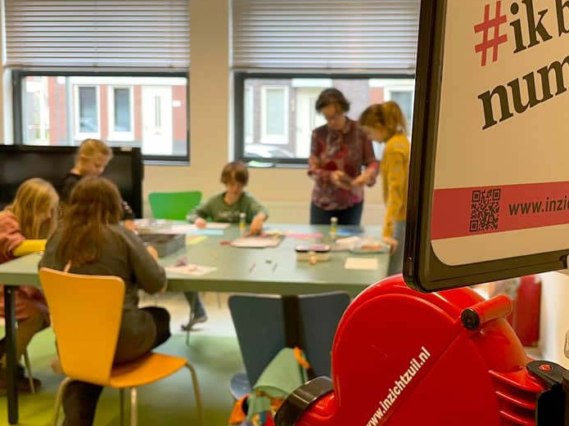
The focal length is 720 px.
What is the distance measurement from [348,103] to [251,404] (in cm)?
284

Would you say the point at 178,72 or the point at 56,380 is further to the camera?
the point at 178,72

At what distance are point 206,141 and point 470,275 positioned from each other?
17.2ft

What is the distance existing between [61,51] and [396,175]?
3327 mm

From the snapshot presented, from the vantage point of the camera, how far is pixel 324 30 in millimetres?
5425

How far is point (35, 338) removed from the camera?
15.1 feet

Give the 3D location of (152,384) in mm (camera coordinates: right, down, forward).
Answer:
(-696, 911, 3858)

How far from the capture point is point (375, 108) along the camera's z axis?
149 inches

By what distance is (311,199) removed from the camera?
493 centimetres

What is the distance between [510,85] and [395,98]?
5.16m

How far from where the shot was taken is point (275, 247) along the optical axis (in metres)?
3.65

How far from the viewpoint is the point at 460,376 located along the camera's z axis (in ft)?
1.99

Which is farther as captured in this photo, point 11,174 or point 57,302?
point 11,174

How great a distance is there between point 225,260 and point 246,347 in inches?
36.8

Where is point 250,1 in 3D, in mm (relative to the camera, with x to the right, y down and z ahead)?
(-250, -1597, 5476)

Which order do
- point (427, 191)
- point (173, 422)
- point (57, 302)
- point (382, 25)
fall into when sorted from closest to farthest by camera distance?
1. point (427, 191)
2. point (57, 302)
3. point (173, 422)
4. point (382, 25)

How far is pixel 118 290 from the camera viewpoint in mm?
2595

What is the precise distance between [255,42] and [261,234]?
2068 millimetres

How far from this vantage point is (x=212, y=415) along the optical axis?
341 cm

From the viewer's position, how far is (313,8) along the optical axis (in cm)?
541

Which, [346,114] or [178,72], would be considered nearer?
[346,114]

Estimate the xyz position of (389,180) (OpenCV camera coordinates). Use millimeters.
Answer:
(547, -171, 3738)

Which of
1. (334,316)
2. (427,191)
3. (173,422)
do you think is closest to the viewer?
(427,191)
